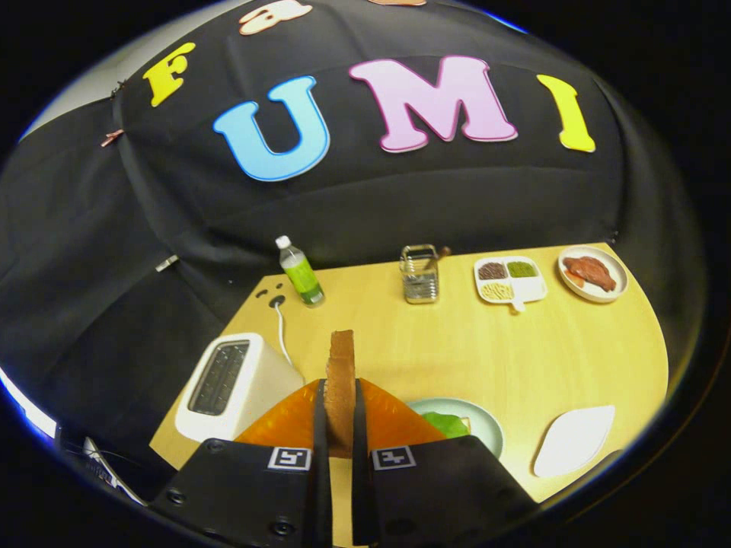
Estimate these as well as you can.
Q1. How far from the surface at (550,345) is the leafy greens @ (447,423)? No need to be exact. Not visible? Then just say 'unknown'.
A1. 251 millimetres

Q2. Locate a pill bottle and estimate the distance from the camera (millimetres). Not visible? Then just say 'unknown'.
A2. unknown

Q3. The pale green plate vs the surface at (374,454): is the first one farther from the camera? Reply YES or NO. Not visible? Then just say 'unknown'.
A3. YES

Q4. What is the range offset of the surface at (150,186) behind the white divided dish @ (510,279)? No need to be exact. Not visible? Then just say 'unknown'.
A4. 145 millimetres

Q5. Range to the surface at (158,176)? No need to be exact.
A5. 618 millimetres

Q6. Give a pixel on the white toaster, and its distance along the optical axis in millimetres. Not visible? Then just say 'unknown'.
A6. (233,387), 262 millimetres

